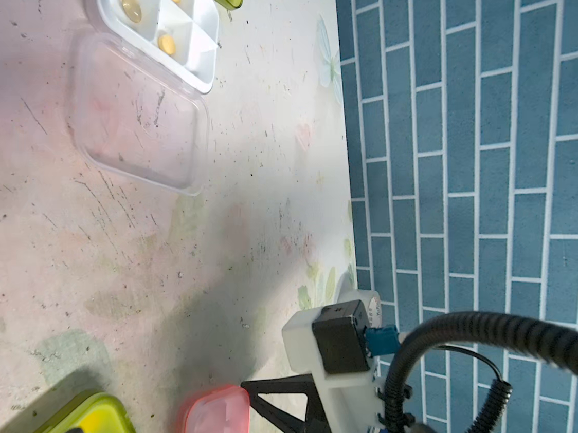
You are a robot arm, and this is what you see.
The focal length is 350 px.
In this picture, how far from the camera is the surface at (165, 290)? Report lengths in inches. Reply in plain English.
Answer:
The depth of the surface at (165, 290) is 9.1in.
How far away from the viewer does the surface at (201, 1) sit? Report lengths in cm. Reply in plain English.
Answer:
The distance from the camera to the surface at (201, 1) is 24.8cm.
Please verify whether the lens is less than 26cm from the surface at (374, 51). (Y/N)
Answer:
N
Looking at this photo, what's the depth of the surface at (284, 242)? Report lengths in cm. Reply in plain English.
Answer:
The camera sees the surface at (284, 242) at a depth of 38.2cm.
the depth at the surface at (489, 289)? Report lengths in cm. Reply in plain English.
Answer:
The surface at (489, 289) sits 59.6cm from the camera.
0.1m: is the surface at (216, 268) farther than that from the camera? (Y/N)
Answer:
Y
